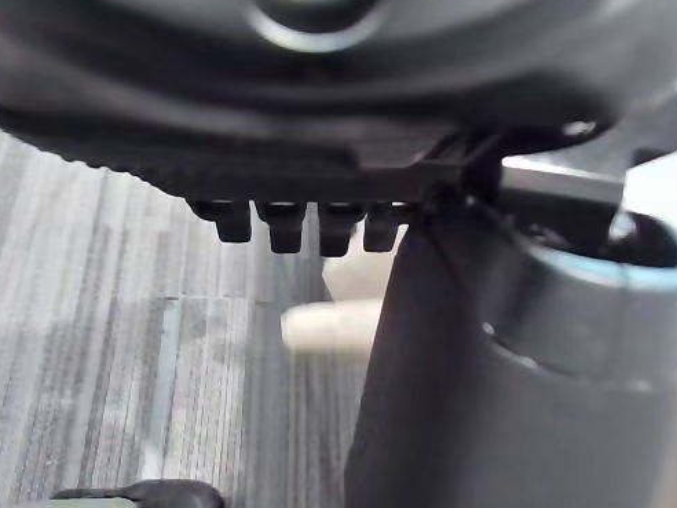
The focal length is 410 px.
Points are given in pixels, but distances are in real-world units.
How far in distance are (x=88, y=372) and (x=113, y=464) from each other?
0.389 feet

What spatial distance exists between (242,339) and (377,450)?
0.56 m

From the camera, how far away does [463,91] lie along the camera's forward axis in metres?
0.05

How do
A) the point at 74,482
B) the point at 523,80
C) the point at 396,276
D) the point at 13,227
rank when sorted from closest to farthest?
the point at 523,80 < the point at 396,276 < the point at 74,482 < the point at 13,227

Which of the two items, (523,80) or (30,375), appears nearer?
(523,80)

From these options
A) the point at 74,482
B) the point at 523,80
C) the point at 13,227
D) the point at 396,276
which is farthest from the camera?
the point at 13,227

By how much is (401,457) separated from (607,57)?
5.7 cm

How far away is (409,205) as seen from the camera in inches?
3.15

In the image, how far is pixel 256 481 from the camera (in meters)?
0.53

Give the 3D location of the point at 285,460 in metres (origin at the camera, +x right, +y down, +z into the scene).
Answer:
(-0.073, 0.285, 0.552)

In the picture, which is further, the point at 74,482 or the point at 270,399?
the point at 270,399

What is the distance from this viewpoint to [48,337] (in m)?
0.51

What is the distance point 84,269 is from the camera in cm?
56.4

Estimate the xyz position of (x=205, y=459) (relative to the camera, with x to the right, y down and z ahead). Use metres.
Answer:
(-0.173, 0.268, 0.517)

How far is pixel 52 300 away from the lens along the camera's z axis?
53.1 cm

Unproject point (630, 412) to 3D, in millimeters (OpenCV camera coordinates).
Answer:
(34, 18, 48)

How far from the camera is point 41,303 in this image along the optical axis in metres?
0.53

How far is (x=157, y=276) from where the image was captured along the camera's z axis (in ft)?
1.96

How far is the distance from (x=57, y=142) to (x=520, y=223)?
65 mm

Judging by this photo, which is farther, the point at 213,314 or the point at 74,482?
the point at 213,314

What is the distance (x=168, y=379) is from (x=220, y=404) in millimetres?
79

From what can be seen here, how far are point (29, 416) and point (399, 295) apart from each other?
582mm

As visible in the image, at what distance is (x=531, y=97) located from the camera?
4.8cm
